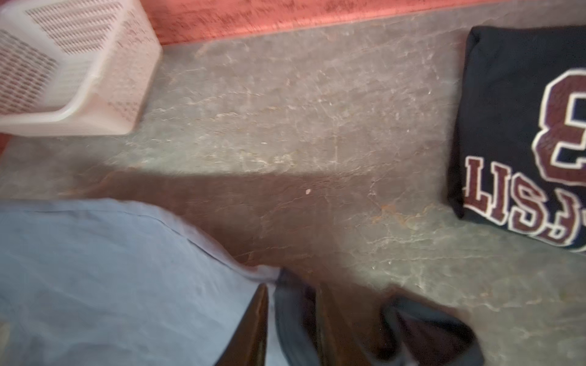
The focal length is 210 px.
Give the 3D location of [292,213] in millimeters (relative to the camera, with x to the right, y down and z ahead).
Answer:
(4, 43, 268)

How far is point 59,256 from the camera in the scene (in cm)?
24.8

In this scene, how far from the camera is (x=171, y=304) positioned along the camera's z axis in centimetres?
22.9

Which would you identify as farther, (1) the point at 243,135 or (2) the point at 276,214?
(1) the point at 243,135

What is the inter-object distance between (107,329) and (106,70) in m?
0.321

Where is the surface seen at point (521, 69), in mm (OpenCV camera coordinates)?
(254, -111, 224)

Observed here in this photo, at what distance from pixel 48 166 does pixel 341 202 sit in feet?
1.813

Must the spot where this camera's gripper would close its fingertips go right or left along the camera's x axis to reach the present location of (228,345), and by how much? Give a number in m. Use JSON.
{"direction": "left", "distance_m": 0.017}

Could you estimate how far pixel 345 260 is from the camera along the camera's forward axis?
23.7 cm

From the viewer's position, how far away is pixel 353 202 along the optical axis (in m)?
0.256

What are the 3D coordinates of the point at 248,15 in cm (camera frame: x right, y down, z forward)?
(-7.6, -28.5, 38.2)

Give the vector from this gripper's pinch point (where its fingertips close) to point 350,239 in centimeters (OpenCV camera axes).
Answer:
(7.3, 1.8, 14.9)

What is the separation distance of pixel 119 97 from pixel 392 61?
43.1 cm

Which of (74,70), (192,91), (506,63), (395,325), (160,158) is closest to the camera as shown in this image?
(395,325)

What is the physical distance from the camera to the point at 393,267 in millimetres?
225

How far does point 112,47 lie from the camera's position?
30.1 centimetres

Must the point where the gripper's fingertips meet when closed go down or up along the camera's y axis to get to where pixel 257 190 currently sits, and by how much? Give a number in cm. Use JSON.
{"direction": "up", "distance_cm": 3.5}

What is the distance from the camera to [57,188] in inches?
14.71

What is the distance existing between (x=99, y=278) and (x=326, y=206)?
0.288 m

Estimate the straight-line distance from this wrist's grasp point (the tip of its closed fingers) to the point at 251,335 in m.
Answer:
0.032

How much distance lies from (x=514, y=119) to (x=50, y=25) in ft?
2.627

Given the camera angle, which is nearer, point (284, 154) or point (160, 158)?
point (284, 154)

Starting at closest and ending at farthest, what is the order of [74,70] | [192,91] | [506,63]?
[506,63], [192,91], [74,70]

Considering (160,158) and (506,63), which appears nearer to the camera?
(506,63)

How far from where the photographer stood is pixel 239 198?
0.953ft

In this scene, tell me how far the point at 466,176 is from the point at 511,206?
0.134 ft

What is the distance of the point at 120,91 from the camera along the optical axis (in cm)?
33.0
